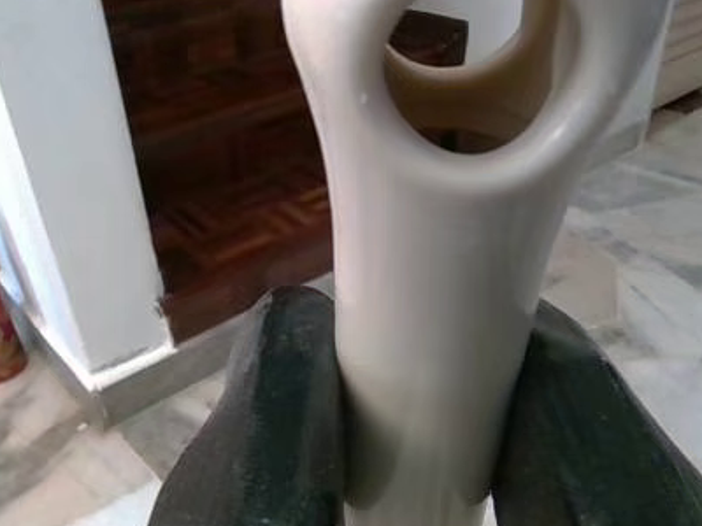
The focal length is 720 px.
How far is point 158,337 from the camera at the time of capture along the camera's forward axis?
1124 mm

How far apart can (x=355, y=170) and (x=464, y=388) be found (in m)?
0.025

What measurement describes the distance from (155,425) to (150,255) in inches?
10.87

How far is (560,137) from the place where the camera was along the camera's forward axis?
60 mm

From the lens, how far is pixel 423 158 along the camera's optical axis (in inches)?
2.33

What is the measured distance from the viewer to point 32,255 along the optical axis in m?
1.054

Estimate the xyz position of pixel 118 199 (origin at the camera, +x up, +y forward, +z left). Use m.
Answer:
(0.086, 0.980, 0.315)

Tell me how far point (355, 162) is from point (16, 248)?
3.898 feet

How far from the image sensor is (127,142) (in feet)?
3.130

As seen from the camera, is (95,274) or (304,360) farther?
(95,274)

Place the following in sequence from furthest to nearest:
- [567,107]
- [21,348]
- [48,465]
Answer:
[21,348]
[48,465]
[567,107]

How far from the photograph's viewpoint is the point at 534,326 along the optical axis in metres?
0.081

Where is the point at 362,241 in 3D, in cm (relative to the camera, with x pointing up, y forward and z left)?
(0.2, 6.5, -0.1)

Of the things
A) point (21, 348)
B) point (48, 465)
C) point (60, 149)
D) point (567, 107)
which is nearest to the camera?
point (567, 107)

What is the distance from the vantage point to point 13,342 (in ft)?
3.981

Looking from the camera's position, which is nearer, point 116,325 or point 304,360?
point 304,360

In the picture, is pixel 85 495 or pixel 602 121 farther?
pixel 85 495

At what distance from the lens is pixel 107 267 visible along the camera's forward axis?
1014mm

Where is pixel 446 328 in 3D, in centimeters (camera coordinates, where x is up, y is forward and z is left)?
(-0.6, 6.6, -0.9)

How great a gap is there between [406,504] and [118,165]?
37.24 inches

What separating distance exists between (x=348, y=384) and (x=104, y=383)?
3.549ft

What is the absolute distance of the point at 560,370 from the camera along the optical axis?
7.4 cm
